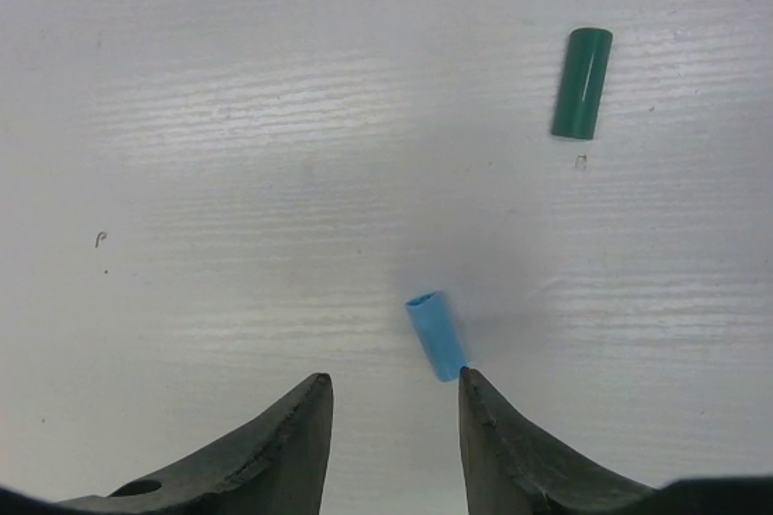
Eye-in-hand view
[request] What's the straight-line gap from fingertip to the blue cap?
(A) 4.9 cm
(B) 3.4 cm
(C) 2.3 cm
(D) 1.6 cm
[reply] A
